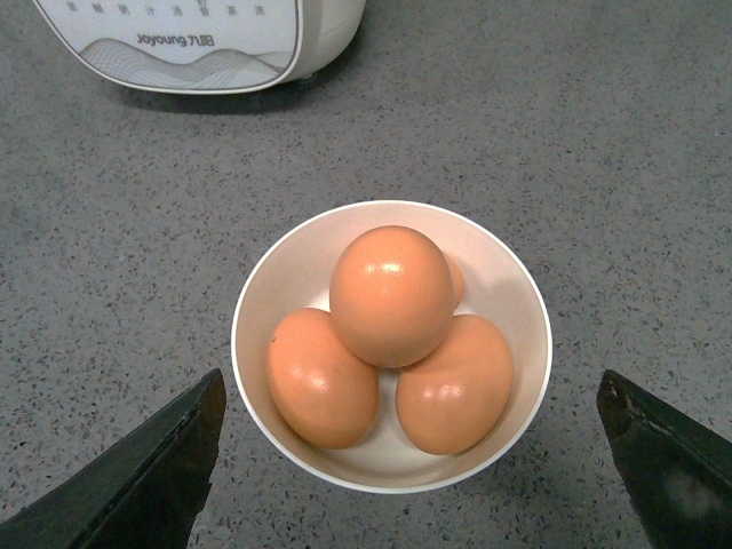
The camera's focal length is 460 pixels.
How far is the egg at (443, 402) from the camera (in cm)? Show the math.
Physical size ~ 5.1 cm
Edges: (408, 438), (506, 340)
Size in pixels = sqrt((506 - 408)**2 + (438 - 340)**2) = 139 px
Distance = focal length * physical size / size in pixels = 460 * 5.1 / 139 = 16.9 cm
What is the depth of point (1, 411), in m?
0.20
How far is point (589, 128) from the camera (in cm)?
28.9
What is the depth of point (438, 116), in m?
0.30
